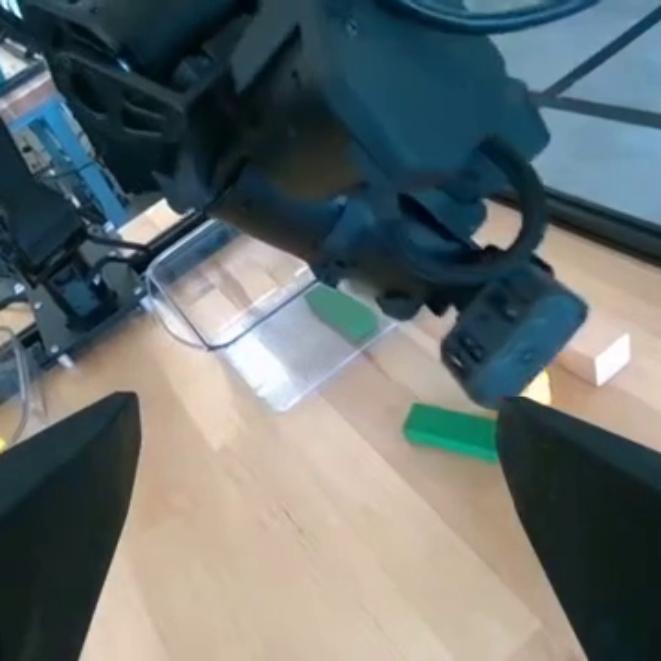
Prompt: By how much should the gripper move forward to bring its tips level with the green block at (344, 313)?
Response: 15.2 in along the approach axis.

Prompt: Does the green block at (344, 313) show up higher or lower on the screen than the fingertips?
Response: In the 2D image, the green block at (344, 313) appears higher than the fingertips.

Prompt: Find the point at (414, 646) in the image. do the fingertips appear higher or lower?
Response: The fingertips are higher in the image.

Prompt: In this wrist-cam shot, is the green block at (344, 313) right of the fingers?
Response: yes

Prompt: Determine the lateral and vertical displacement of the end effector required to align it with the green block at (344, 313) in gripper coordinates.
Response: It's 2.4 in to the right and 4.5 in down in the gripper's frame.

